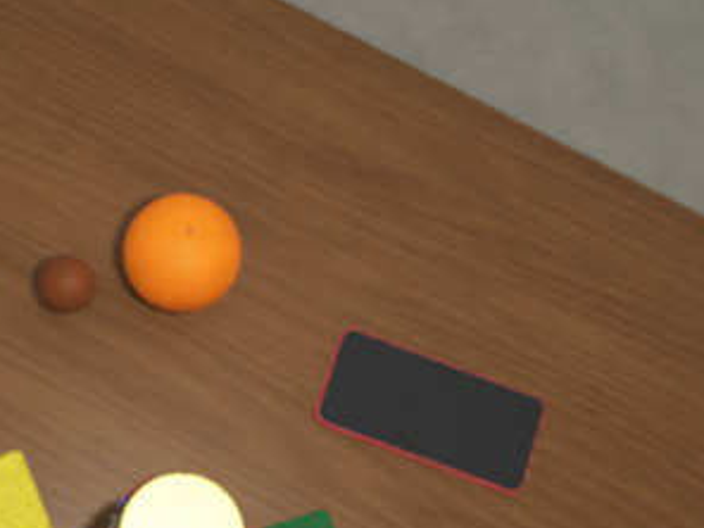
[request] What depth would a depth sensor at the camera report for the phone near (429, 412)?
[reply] approx. 989 millimetres
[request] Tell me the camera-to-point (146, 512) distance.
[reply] approx. 806 millimetres
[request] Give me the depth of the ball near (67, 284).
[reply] approx. 924 millimetres
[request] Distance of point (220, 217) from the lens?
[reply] approx. 937 millimetres
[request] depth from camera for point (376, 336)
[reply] approx. 1000 millimetres
